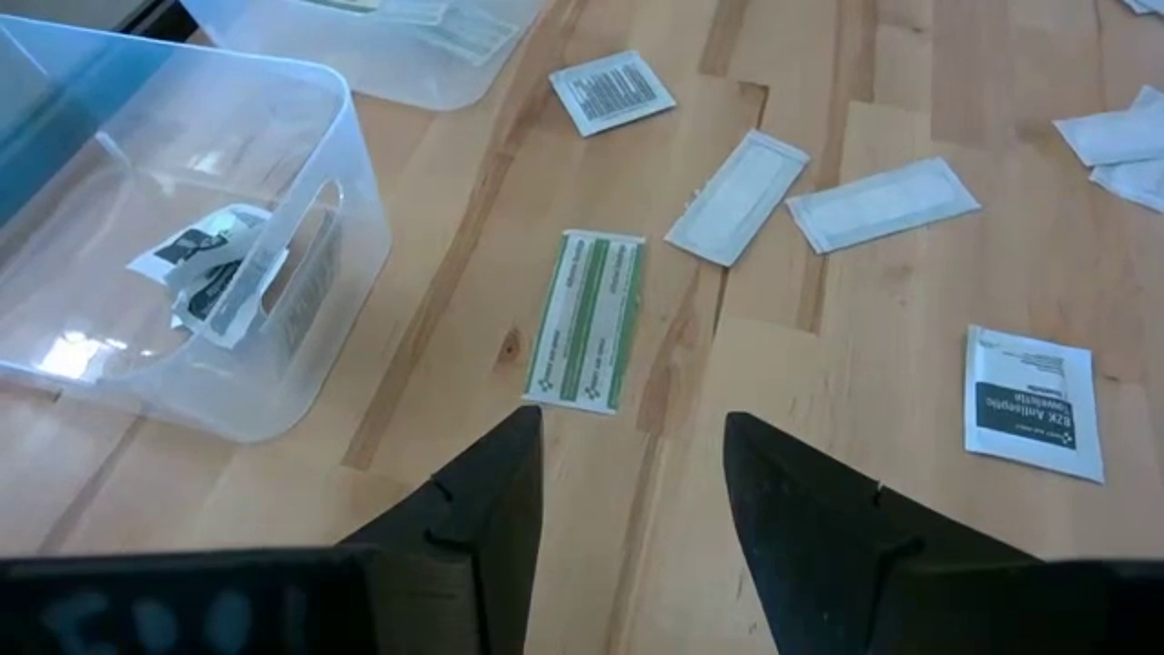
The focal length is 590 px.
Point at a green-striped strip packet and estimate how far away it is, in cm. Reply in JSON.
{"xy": [586, 342], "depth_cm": 25.6}
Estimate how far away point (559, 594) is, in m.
0.21
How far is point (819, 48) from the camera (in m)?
0.35
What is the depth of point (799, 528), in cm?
7.7
